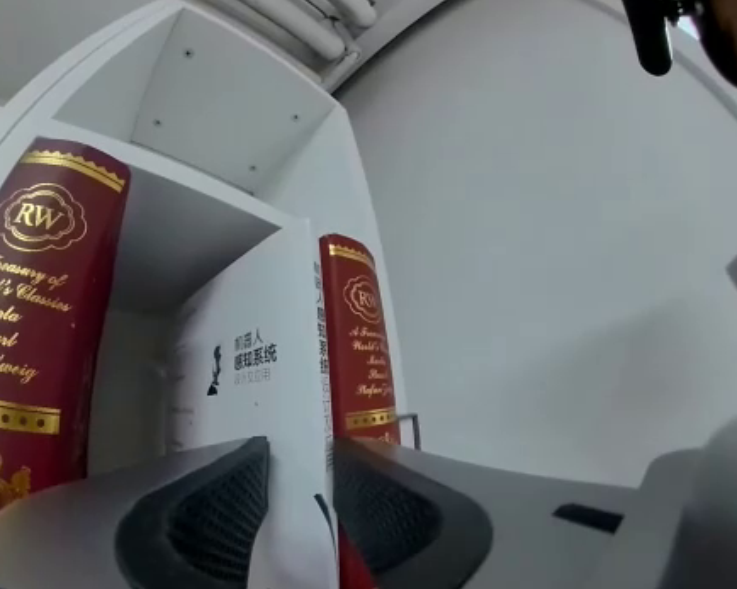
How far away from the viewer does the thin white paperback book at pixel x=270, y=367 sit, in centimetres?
The thin white paperback book at pixel x=270, y=367 sits about 11.1 centimetres away.
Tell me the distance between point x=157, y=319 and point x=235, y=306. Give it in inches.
~7.6 inches
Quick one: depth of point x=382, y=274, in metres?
About 0.265 metres from the camera.
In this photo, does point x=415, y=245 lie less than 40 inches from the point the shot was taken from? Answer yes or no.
Yes.
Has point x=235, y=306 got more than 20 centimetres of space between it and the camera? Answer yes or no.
No.
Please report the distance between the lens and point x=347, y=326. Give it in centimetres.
13.5 centimetres.
